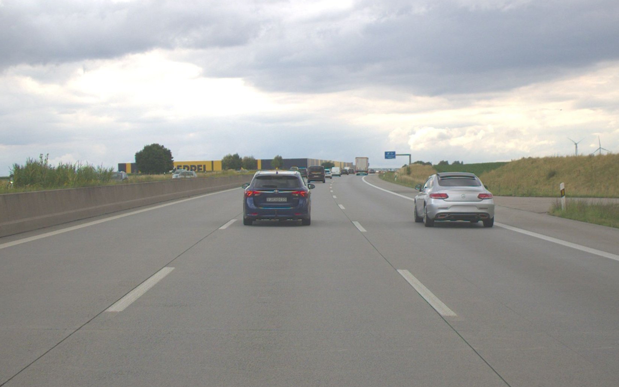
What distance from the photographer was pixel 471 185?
104 feet

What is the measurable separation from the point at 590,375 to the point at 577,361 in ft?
1.95

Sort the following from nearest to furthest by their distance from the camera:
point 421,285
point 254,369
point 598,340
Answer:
point 254,369 < point 598,340 < point 421,285

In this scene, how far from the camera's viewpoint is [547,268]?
19890mm

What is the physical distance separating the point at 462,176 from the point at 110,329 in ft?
67.5

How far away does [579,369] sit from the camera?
9.90 meters

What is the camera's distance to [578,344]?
1138 cm

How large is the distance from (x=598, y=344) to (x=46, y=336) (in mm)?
4957

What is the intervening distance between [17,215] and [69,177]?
1198 cm

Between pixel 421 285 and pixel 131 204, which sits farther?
pixel 131 204

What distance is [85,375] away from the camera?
9.49m

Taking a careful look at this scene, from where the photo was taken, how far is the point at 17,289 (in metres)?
16.1

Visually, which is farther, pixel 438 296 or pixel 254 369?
pixel 438 296

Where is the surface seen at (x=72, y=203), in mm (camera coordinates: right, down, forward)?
(-6403, 260, 34574)

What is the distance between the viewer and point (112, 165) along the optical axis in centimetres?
4291

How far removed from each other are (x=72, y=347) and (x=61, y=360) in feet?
2.54

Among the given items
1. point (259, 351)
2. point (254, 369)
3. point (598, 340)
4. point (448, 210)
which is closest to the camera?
point (254, 369)

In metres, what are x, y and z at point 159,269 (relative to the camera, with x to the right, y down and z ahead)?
(-2.23, 1.13, 19.20)

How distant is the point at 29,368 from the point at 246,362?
5.53 ft

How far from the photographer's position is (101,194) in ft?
129

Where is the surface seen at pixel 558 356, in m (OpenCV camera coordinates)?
(2.06, 1.34, 10.61)

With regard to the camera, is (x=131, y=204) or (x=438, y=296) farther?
(x=131, y=204)

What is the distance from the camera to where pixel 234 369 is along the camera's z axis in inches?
389
